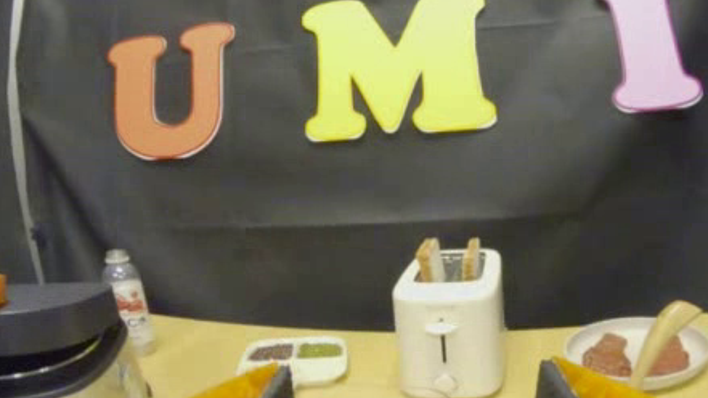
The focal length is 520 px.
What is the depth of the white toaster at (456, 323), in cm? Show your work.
Actual size ≈ 12.5 cm
Opposite edges: (396, 326), (503, 322)
Size in the image = √((503 - 396)² + (326 - 322)²) = 107 px
Depth = focal length × actual size / size in the image = 520 × 12.5 / 107 = 60.7 cm
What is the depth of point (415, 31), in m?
0.926
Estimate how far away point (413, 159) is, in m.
0.913
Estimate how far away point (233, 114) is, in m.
0.940
